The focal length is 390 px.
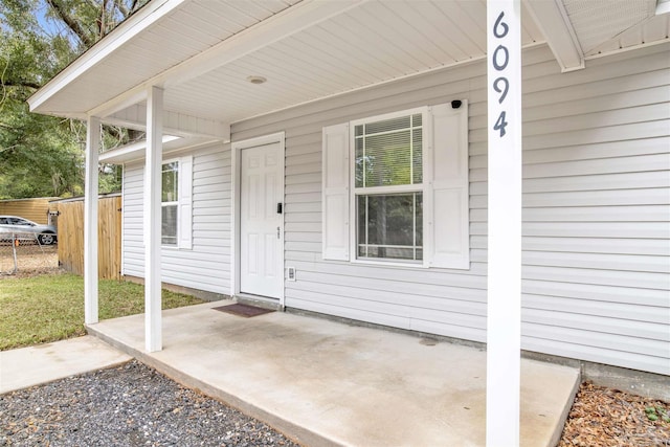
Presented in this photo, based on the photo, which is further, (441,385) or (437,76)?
(437,76)

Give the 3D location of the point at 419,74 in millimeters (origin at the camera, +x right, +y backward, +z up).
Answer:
(765, -3514, 1349)

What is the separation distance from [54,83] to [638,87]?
15.5ft

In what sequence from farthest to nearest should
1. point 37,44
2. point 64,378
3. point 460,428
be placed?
point 37,44, point 64,378, point 460,428

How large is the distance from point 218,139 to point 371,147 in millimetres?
2492

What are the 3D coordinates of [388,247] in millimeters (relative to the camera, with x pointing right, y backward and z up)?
(527, -3787, -235)

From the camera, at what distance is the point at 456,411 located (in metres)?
2.12

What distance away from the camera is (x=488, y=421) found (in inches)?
66.1

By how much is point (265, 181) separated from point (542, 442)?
13.2ft

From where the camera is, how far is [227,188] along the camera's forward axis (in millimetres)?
5414

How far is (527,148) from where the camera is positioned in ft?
9.70

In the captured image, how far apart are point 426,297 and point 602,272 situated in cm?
135

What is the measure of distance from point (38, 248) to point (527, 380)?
52.0 ft

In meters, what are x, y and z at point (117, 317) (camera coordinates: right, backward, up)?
(-2.52, -4.50, -1.09)

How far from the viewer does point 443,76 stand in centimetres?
338

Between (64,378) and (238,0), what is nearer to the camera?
(238,0)

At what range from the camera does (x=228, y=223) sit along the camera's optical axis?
5.38 meters

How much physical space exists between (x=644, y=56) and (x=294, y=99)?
3.07 m

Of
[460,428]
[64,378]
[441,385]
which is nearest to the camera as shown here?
[460,428]

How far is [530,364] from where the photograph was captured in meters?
2.83

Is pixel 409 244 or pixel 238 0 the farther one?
pixel 409 244

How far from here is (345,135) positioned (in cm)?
406

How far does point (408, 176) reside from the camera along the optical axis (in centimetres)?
360
